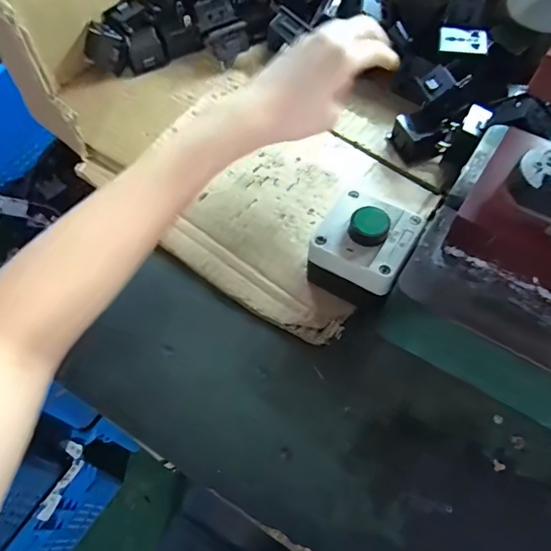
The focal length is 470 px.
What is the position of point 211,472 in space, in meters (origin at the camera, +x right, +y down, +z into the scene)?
(-0.045, 0.138, 0.319)

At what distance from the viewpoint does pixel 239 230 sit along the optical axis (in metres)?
0.41

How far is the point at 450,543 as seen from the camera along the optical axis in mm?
295

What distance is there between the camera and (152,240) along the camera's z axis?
31.6 cm

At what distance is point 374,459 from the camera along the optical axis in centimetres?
32.3

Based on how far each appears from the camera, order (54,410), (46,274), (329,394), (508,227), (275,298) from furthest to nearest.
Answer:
1. (54,410)
2. (275,298)
3. (329,394)
4. (508,227)
5. (46,274)

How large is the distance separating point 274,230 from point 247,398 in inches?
5.89

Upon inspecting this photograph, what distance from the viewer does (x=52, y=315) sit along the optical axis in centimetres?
27.6

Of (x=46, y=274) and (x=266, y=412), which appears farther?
(x=266, y=412)

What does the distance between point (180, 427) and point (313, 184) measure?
245mm

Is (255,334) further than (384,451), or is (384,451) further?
(255,334)

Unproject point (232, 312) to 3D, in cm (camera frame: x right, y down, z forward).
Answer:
(-3.4, 3.0, 37.1)

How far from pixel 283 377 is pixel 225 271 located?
3.98 inches

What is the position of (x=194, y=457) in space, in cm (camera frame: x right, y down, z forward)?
(-5.8, 13.0, 32.5)

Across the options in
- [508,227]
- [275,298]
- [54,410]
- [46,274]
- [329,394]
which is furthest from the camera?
[54,410]

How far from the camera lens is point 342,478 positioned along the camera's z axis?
31.5cm

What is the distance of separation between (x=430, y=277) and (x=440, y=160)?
0.18 meters

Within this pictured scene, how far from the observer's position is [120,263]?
0.30m

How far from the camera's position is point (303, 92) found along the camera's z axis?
0.32m

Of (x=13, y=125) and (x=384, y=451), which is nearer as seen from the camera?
(x=384, y=451)

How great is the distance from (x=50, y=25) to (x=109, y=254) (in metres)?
0.30

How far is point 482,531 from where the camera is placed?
0.30m

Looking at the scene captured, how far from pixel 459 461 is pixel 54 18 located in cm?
52.6
